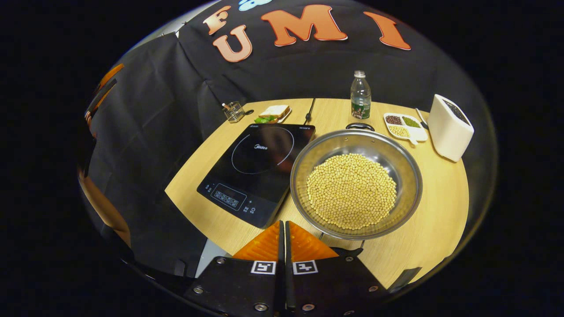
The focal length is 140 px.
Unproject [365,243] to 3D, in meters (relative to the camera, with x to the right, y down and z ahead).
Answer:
(0.149, 0.166, 0.180)

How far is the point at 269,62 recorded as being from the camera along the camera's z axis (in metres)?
0.557

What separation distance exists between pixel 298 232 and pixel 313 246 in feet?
0.080

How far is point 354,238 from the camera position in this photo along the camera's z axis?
0.143 m

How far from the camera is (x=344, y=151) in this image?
0.307 meters

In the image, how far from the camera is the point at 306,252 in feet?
0.259

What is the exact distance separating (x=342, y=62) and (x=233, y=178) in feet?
2.247

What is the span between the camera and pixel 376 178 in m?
0.243

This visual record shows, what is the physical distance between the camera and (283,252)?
81 millimetres

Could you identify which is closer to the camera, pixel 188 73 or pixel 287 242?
pixel 287 242

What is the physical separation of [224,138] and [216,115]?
1.735 ft

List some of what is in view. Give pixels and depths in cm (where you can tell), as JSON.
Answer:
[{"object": "black induction cooktop", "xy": [257, 169], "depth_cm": 32.8}, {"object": "plate", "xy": [284, 117], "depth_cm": 53.4}, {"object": "small glass", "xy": [234, 111]}, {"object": "steel pot", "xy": [399, 154], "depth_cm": 21.4}, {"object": "water bottle", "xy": [360, 95]}, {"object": "wooden table", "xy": [440, 215]}]

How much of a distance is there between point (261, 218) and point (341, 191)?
0.163 meters

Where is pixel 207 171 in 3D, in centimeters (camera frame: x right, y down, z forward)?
(-27.0, 4.0, 45.1)

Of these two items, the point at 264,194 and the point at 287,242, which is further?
the point at 264,194

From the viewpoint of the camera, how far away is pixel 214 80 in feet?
2.388

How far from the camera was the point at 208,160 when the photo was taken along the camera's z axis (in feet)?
1.633

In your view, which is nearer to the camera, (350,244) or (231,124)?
(350,244)
